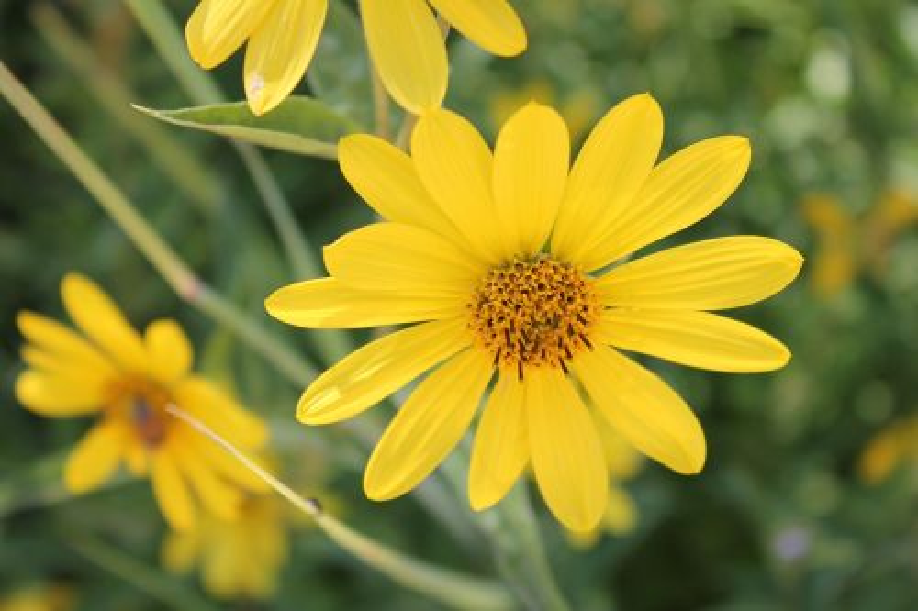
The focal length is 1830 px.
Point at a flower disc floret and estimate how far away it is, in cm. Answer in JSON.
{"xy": [533, 312], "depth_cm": 24.1}
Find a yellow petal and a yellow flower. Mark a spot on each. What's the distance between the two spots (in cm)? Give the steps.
Yellow petal: pixel (704, 276), depth ≈ 22.4 cm
Yellow flower: pixel (535, 298), depth ≈ 24.1 cm
Gap in the image plane ≈ 2.0 cm
Depth gap = 24.1 - 22.4 = 1.7 cm
Distance = √(gap in the image plane² + depth gap²) = √(2.0² + 1.7²) = 2.6 cm
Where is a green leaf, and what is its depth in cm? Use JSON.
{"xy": [270, 127], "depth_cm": 22.0}
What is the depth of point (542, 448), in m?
0.232
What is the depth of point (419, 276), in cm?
22.4
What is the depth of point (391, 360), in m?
0.226
